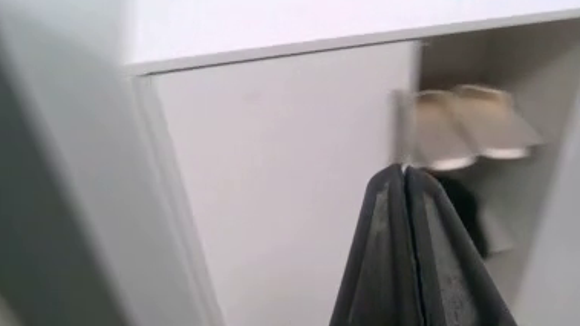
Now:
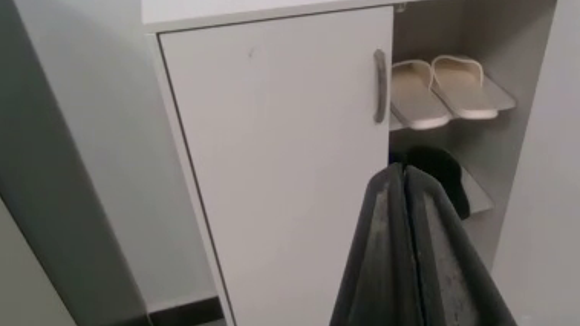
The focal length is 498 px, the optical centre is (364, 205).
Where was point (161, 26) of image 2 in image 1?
[153, 66]
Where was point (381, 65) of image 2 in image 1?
[399, 105]
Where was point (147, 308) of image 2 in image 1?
out of view
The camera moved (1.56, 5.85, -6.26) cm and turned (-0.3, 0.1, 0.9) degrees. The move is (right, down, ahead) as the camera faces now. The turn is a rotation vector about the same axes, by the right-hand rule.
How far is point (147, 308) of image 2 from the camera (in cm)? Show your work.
In image 1: out of view, so can't triangulate
Depth ~ 108.0 cm
